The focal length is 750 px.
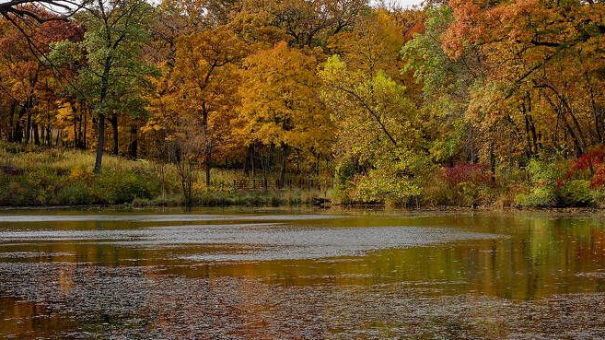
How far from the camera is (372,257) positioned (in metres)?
14.6

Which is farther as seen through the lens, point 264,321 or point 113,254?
point 113,254

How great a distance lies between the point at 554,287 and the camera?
393 inches

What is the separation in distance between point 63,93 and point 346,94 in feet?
92.1

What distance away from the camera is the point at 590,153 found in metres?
35.2

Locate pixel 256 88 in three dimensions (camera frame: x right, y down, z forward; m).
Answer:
(-3.34, -5.92, 55.13)

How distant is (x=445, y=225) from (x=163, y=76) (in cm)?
3703

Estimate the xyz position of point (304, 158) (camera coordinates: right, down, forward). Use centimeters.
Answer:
(20, -113, 7044)

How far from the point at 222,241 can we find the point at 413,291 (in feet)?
32.4

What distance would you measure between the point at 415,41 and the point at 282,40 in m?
20.9

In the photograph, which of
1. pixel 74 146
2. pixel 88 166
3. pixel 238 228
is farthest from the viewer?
pixel 74 146

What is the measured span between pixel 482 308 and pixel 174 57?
54.8 meters

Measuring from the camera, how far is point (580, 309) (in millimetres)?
8329

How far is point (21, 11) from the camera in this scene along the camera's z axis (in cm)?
896

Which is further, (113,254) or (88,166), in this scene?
(88,166)

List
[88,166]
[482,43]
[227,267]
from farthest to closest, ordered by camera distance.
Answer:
1. [88,166]
2. [482,43]
3. [227,267]

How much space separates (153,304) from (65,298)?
1322mm

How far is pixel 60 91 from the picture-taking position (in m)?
57.0

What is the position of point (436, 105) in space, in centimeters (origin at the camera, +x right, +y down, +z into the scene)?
(760, -366, 4235)

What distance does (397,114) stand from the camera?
126ft

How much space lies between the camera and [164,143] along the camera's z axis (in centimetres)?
6381

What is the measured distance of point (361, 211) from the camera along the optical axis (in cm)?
3688

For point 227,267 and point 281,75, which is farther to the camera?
point 281,75
